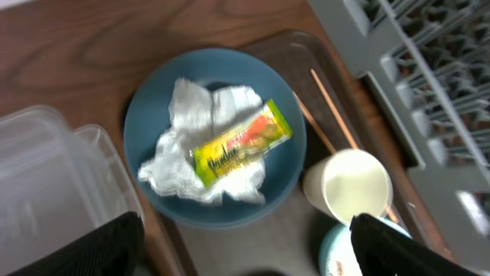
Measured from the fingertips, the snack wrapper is 20.3 cm away.
